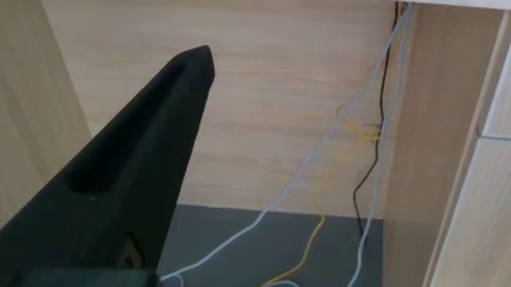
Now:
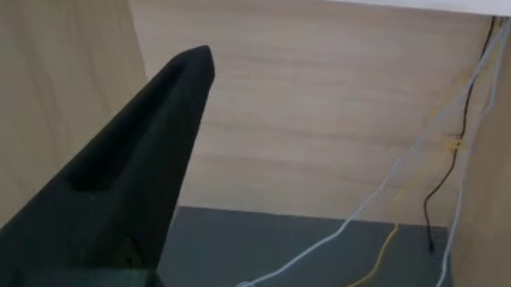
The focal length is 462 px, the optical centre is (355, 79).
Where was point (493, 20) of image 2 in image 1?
[394, 9]
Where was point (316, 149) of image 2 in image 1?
[241, 140]
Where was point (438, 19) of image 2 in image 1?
[340, 8]
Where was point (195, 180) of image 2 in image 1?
hidden
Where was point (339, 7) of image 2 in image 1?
out of view
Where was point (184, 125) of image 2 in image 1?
on the gripper
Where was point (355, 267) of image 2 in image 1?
[282, 258]
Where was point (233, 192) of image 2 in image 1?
hidden
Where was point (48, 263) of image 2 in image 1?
on the gripper
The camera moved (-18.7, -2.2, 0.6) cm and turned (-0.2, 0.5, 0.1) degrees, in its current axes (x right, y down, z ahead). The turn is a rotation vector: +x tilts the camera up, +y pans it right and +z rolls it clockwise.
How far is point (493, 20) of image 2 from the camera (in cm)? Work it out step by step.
In image 1: (394, 9)
Lens distortion: small
Without the rotation = (394, 9) rotated by (0.2, -0.5, -0.1) degrees = (390, 7)
Disparity in x = 390 - 493 = -103 px
Pixels from centre = 390 - 355 = 35 px
Depth = (focal length * move right - pixels from centre * move ahead) / disparity = (462 * (-18.7) - 35 * 0.6) / (-103) = (-8639.4 - 21) / (-103) = -8660.4 / (-103) = 84.1 cm
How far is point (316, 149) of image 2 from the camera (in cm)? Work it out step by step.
In image 1: (241, 140)
Lens distortion: small
Without the rotation = (241, 140) rotated by (0.2, -0.5, -0.1) degrees = (237, 139)
Disparity in x = 237 - 316 = -79 px
Pixels from centre = 237 - 355 = -118 px
Depth = (focal length * move right - pixels from centre * move ahead) / disparity = (462 * (-18.7) - (-118) * 0.6) / (-79) = (-8639.4 - (-70.8)) / (-79) = -8568.6 / (-79) = 108.5 cm
